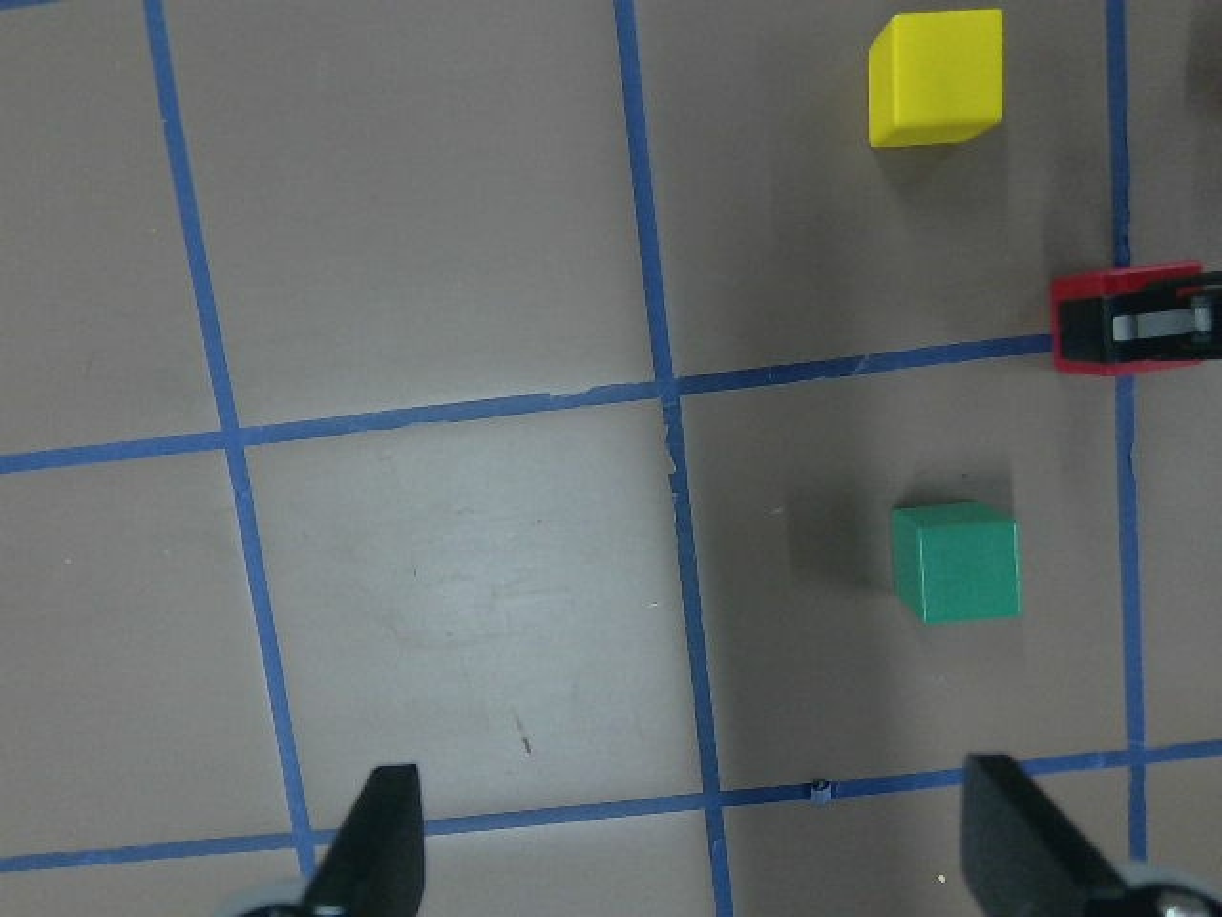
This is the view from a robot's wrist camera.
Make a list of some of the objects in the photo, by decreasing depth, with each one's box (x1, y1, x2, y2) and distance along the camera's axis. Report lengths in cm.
- green cube: [892, 502, 1022, 623]; 44.0 cm
- yellow cube: [869, 10, 1002, 147]; 40.5 cm

